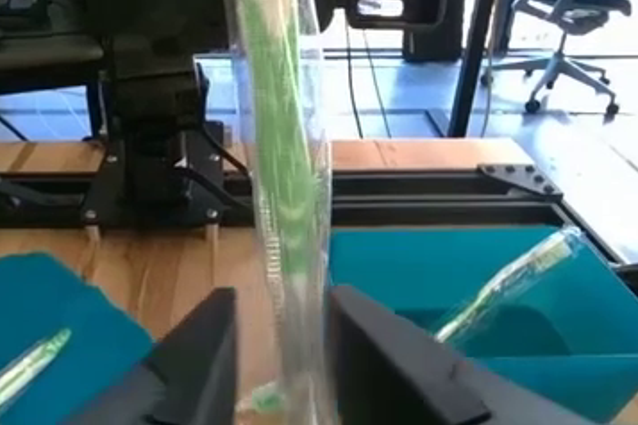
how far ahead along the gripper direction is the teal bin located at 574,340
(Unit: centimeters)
24.6 cm
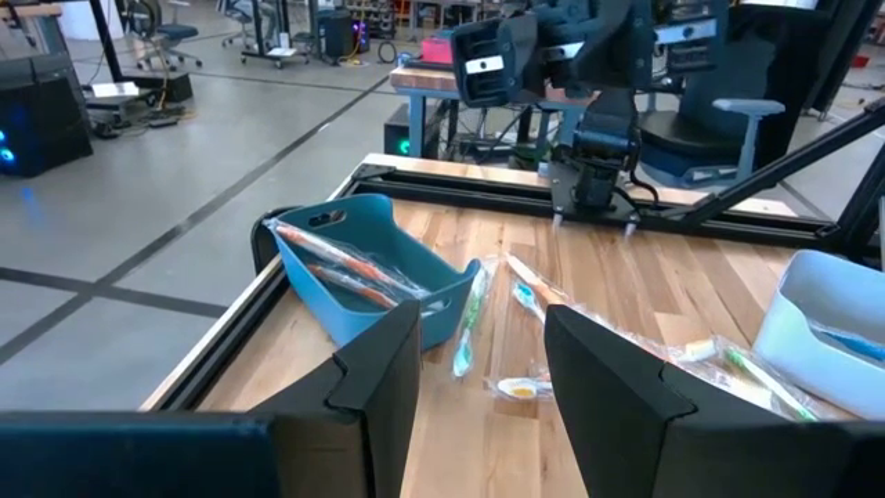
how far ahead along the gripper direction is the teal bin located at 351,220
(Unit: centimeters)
41.2 cm
